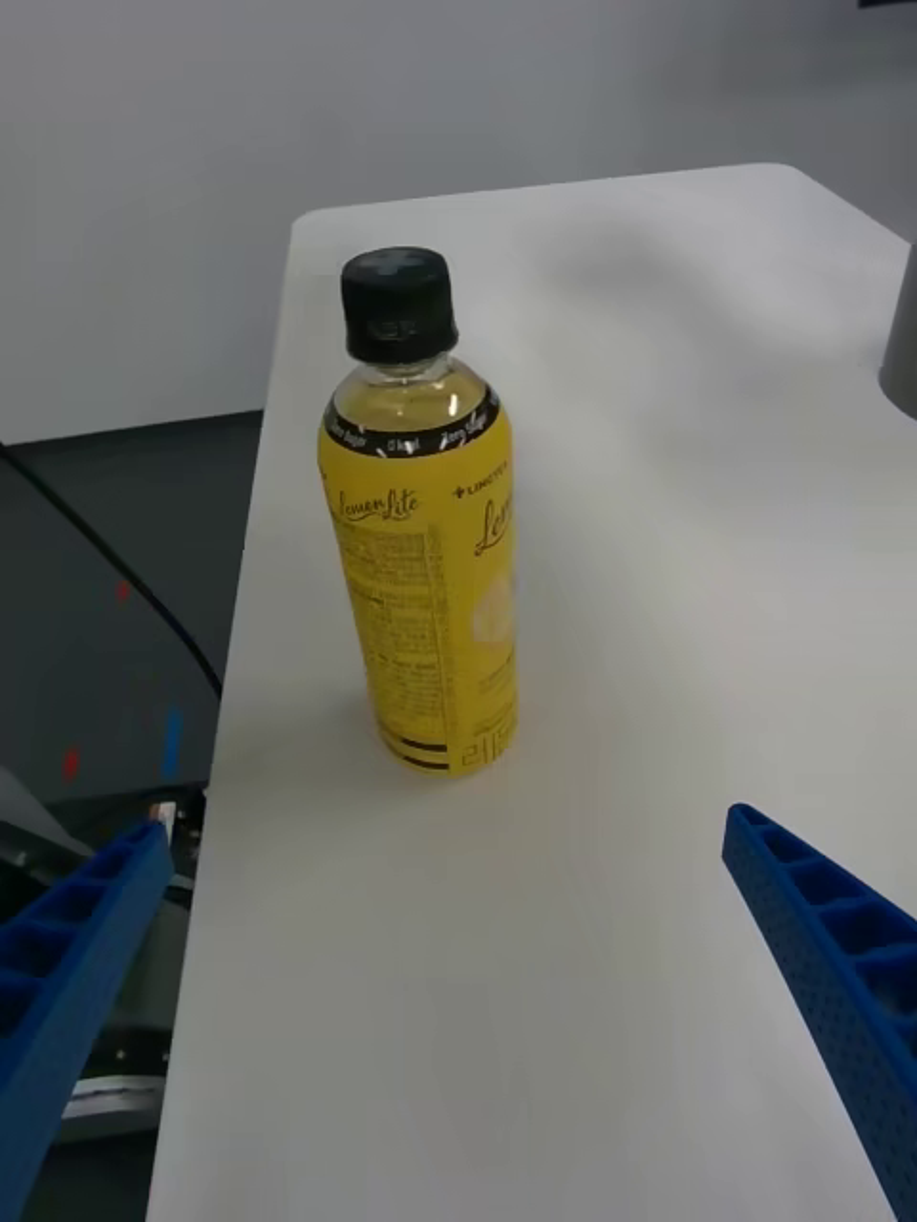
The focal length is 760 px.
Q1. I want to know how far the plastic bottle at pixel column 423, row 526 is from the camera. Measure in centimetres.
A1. About 22.7 cm from the camera.

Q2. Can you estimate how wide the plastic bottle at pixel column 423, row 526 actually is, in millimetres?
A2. roughly 57 mm

